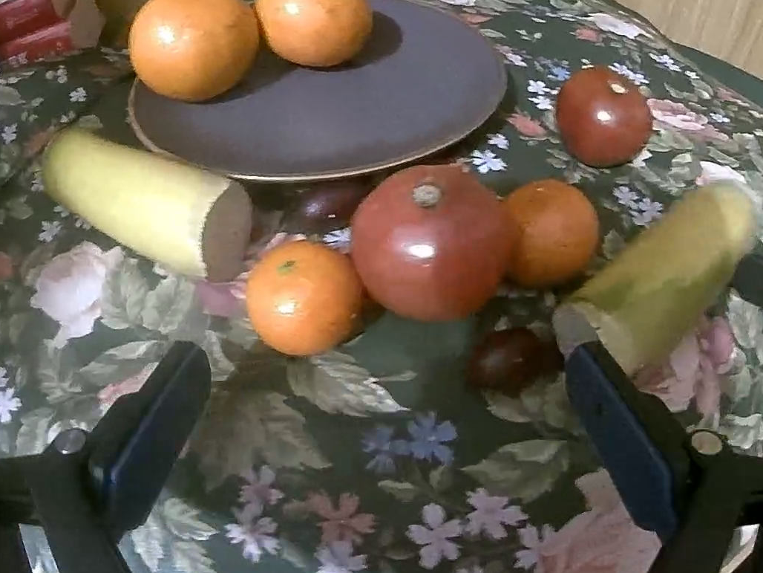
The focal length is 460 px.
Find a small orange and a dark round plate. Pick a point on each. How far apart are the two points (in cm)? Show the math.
Small orange: at (304, 296), depth ≈ 12.0 cm
Dark round plate: at (424, 82), depth ≈ 23.6 cm
Difference across the image ≈ 10.3 cm
Depth difference = 23.6 - 12.0 = 11.6 cm
Total distance = √(difference across the image² + depth difference²) = √(10.3² + 11.6²) = 15.5 cm
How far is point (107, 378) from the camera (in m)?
0.116
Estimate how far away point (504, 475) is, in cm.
10.5
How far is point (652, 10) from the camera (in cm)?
37.5
